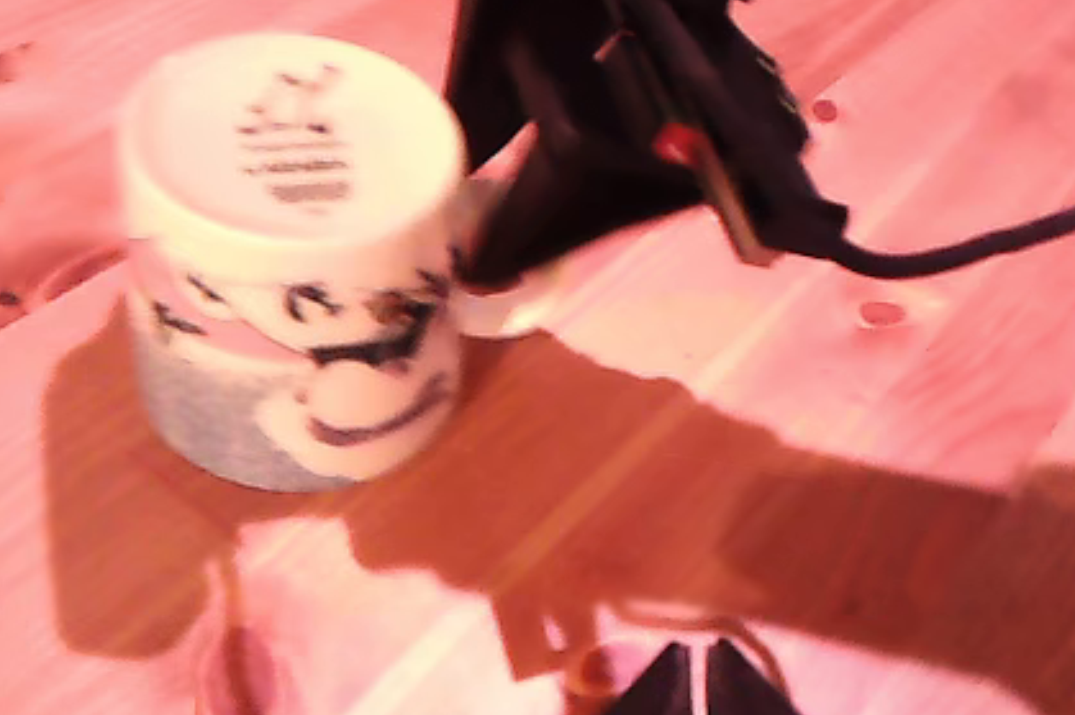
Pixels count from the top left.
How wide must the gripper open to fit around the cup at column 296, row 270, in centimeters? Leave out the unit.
7.7

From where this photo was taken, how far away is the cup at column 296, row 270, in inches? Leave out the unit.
9.5

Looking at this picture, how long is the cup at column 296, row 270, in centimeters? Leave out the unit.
10.8

